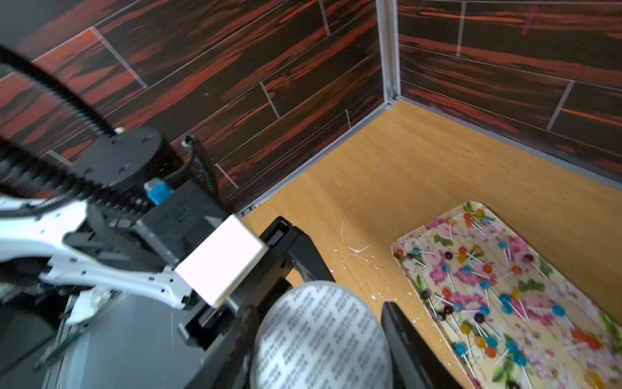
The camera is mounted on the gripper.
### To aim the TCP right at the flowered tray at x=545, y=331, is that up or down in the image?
down

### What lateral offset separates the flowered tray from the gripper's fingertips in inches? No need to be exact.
right by 14 in

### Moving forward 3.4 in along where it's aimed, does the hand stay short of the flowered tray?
yes

